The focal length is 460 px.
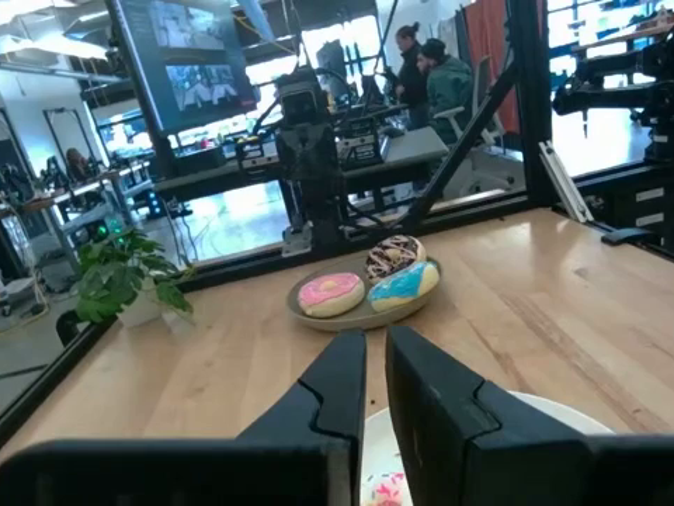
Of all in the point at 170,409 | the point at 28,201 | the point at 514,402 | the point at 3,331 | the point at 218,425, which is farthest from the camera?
the point at 28,201

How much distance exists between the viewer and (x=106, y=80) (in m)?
4.220

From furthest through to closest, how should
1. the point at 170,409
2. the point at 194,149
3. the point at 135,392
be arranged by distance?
1. the point at 194,149
2. the point at 135,392
3. the point at 170,409

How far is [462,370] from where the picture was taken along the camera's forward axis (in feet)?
0.259

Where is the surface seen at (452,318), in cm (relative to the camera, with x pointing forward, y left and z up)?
(48.5, -12.3, -7.0)

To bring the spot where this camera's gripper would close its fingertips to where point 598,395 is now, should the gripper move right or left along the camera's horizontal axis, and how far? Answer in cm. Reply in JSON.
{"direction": "right", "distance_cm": 18.2}

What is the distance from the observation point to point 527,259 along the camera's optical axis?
1.869ft

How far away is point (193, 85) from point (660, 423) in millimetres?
1220

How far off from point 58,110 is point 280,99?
4.509 m

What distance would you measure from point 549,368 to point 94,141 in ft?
15.729

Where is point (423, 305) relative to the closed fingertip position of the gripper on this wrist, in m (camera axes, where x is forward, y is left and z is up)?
(0.414, -0.091, -0.040)

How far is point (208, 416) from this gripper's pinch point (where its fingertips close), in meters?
0.364

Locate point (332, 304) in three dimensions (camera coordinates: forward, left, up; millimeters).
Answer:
(512, 6, -58)

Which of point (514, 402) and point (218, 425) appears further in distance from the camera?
point (218, 425)

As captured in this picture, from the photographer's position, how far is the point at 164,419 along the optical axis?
1.423 feet

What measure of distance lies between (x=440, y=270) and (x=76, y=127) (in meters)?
4.664

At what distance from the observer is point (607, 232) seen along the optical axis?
57.3cm

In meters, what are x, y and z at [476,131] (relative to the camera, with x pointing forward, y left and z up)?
(0.729, -0.222, 0.193)

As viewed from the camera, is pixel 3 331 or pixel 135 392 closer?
pixel 135 392

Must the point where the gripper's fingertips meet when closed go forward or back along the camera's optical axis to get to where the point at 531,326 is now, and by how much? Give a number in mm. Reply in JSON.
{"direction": "forward", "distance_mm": 321}

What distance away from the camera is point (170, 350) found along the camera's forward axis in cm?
57.1

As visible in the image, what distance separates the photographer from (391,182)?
1.059m

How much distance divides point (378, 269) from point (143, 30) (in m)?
0.879

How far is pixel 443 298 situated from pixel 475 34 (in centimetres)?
300.1

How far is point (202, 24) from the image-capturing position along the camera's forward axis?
1271mm

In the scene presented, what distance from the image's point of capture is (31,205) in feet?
10.845

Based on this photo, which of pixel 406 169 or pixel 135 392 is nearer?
pixel 135 392
